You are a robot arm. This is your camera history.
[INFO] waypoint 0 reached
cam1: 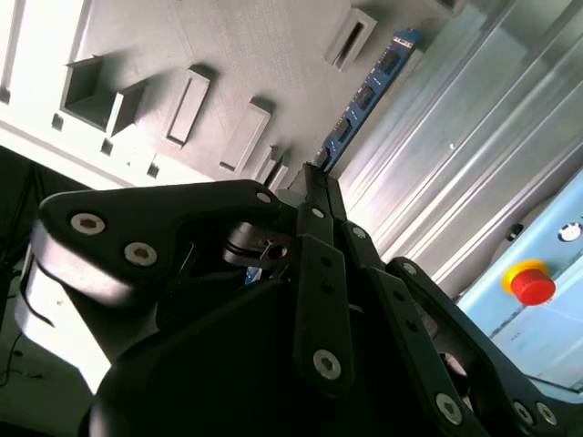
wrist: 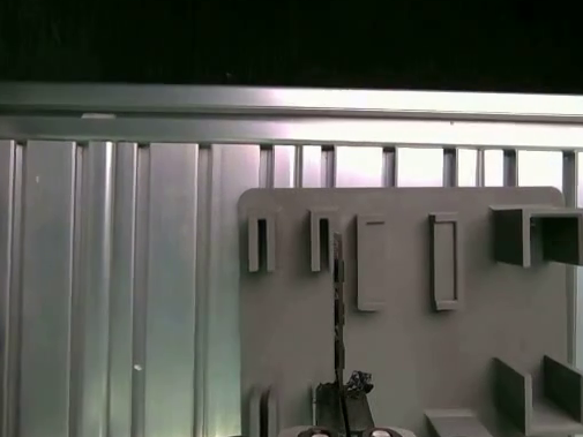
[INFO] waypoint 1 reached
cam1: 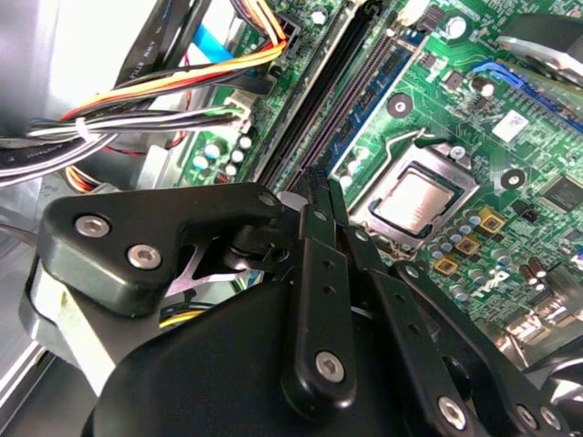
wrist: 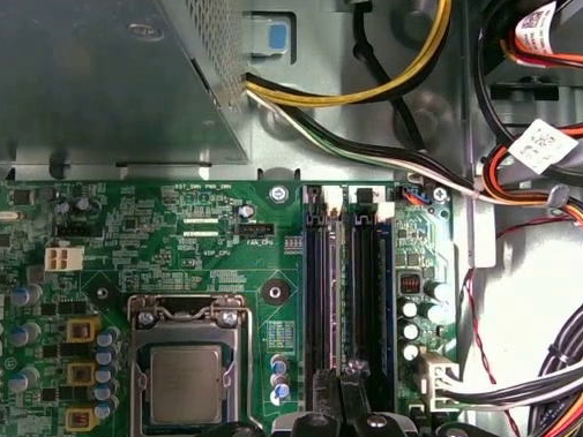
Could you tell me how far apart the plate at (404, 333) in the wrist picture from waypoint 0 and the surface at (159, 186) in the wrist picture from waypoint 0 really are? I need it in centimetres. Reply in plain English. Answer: Estimated: 18.1 centimeters.
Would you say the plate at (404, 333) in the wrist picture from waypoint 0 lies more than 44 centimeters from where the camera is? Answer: No
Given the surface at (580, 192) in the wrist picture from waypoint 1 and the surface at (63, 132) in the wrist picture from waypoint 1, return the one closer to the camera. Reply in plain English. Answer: It looks like the surface at (63, 132) in the wrist picture from waypoint 1 is nearer.
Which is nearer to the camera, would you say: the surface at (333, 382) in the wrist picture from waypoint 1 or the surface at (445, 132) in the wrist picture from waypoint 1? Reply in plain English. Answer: The surface at (333, 382) in the wrist picture from waypoint 1 is the nearer one.
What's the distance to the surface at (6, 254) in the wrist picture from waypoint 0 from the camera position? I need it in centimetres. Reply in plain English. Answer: Close to 29.6 centimeters.
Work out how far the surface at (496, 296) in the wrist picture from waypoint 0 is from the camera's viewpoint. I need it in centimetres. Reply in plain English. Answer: I'd estimate 28.5 centimeters.
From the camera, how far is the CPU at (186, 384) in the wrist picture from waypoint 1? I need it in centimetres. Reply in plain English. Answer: 19.6 centimeters from the camera.
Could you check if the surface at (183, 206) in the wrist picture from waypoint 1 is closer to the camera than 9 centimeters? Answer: No
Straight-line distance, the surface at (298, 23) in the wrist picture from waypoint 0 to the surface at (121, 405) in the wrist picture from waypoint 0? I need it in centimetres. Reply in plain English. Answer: Just about 91.1 centimeters.
